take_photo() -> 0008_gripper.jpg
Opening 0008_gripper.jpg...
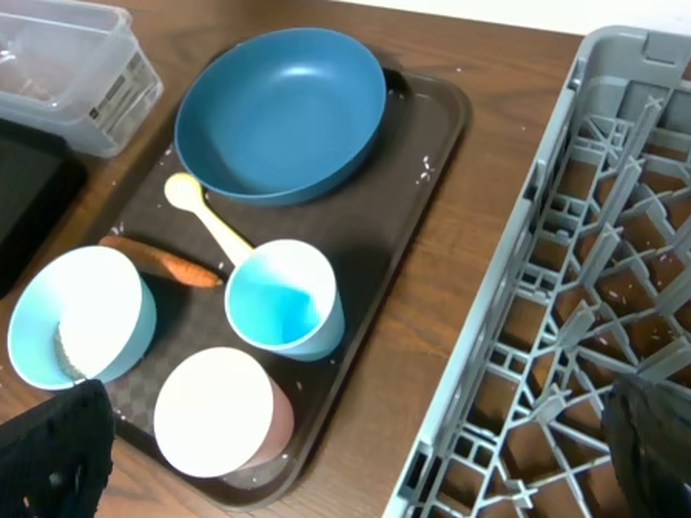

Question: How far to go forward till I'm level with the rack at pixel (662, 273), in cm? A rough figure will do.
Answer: 25

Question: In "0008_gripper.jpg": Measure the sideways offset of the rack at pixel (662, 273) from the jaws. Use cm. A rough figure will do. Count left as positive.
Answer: -23

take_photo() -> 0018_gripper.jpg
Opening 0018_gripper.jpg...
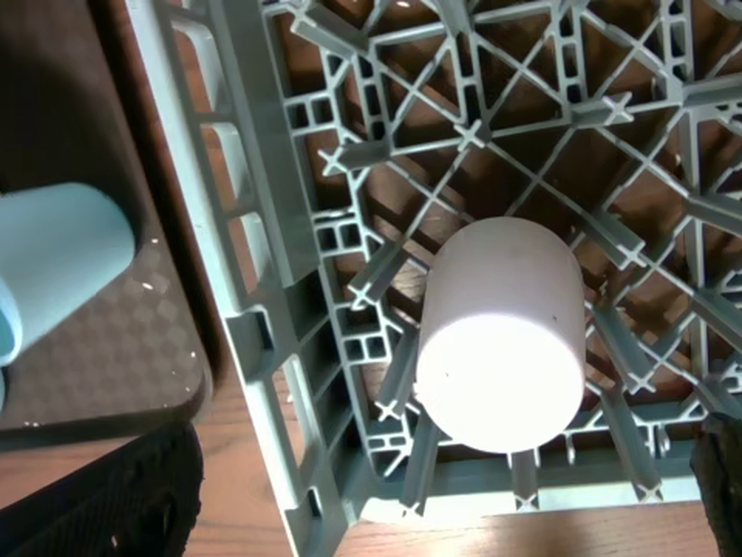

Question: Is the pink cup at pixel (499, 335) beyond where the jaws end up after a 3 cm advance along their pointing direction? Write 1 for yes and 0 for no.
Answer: 1

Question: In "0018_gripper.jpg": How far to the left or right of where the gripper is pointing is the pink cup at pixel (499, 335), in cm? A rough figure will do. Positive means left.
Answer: -2

